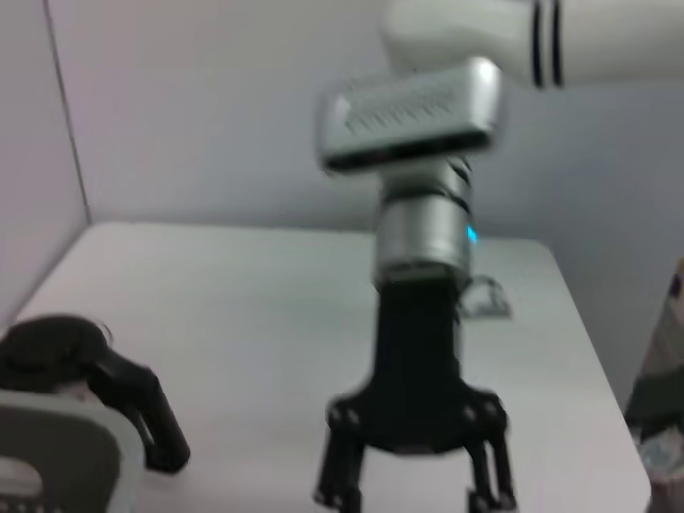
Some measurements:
> Which is farther out, the surface at (451, 73) or the surface at (211, 491)?
the surface at (211, 491)
> what depth is the surface at (173, 271) at
Round it.
76 cm
> The surface at (534, 319) and the surface at (425, 436): which of them is farther from the lens?
the surface at (534, 319)
> What depth does the camera see the surface at (131, 310) at? Round it.
69 cm
> What's the z-distance of the surface at (472, 45) from the camera? Round it.
46 cm
> I need the actual distance from the surface at (173, 271) to the surface at (131, 310), not the on-screen one. Round it.
8 cm
> what is distance between the surface at (211, 491) and the surface at (425, 436)
Round it.
24 cm
> Compute the norm of the vector from the surface at (534, 319) to the surface at (451, 73). Round it.
45 cm
